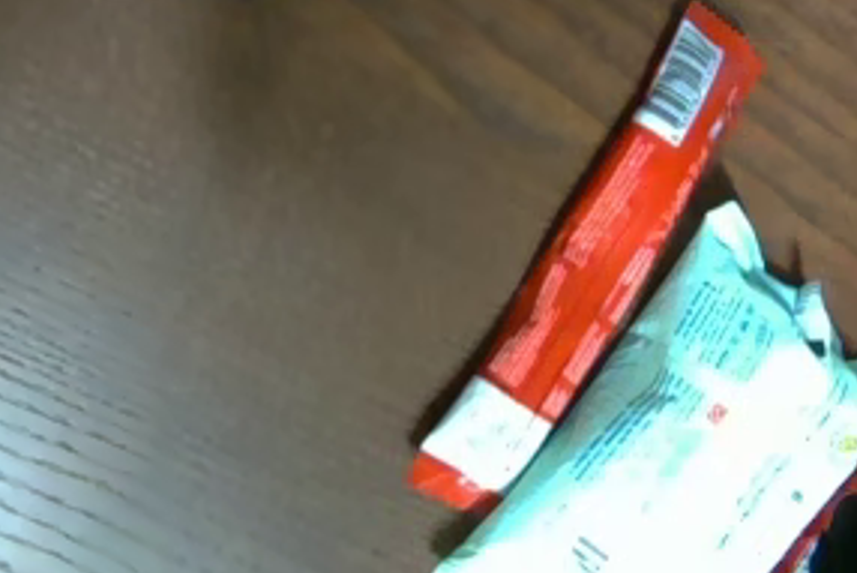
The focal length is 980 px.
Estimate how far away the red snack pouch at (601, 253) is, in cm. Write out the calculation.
Real size ≈ 15.4 cm
Opposite edges: (451, 502), (736, 33)
Size in the image = √((736 - 451)² + (502 - 33)²) = 549 px
Distance = focal length × real size / size in the image = 980 × 15.4 / 549 = 27.5 cm
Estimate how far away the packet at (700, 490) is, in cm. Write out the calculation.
Real size ≈ 7.2 cm
Opposite edges: (583, 399), (782, 553)
Size in the image = √((782 - 583)² + (553 - 399)²) = 252 px
Distance = focal length × real size / size in the image = 980 × 7.2 / 252 = 28.0 cm
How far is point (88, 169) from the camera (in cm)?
25.2
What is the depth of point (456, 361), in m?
0.272
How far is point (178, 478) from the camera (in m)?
0.260
